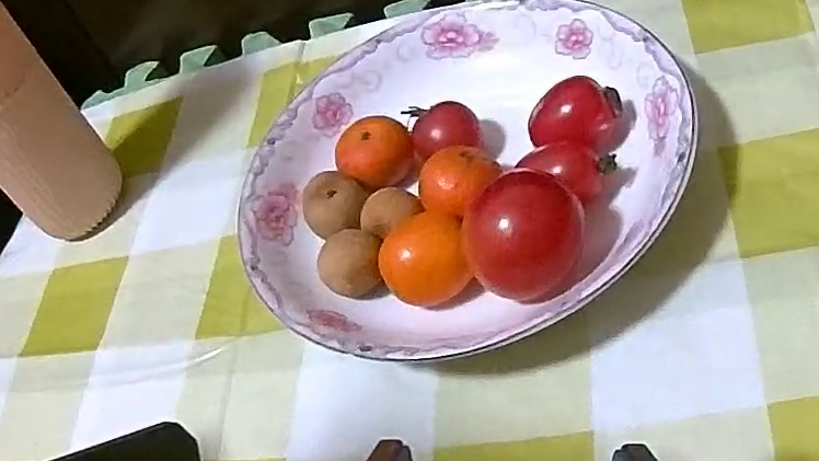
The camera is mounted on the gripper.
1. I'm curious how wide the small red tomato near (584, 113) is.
3.3cm
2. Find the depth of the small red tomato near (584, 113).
30.1cm
